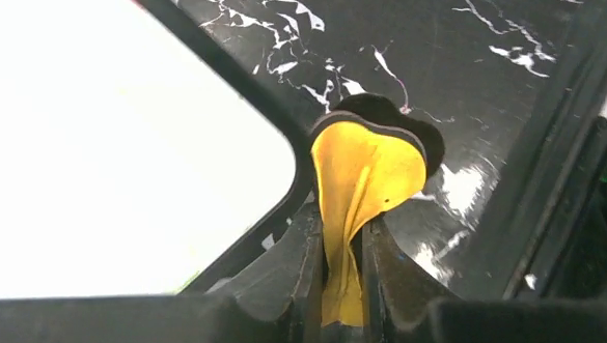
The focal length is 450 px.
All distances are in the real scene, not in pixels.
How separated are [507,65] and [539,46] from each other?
0.079 feet

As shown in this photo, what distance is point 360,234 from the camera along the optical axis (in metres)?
0.121

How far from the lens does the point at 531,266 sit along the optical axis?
0.762 feet

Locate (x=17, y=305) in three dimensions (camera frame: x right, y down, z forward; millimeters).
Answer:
(-21, 10, 35)

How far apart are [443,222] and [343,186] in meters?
0.137

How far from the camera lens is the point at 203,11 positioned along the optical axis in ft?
0.867

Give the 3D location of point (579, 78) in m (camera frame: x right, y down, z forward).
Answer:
(0.167, -0.057, 0.255)

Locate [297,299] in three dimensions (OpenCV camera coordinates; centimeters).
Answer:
(-0.1, 2.2, 7.6)

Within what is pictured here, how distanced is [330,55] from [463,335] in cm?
23.8

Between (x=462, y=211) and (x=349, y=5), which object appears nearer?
(x=462, y=211)

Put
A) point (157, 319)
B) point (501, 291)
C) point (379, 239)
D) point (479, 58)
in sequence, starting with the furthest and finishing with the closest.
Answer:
point (479, 58), point (501, 291), point (379, 239), point (157, 319)

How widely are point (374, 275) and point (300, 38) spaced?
0.646ft

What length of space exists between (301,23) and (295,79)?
35 millimetres

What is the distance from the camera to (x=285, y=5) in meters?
0.263

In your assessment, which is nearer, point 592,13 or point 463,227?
point 463,227

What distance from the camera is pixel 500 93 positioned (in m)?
0.248

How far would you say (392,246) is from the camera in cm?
10.6

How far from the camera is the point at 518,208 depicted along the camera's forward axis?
24.0cm

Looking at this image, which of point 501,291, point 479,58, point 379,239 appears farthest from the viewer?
point 479,58

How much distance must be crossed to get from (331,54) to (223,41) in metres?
0.062

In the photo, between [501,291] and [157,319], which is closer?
[157,319]

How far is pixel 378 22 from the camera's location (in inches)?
10.19

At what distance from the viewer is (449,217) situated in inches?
9.30
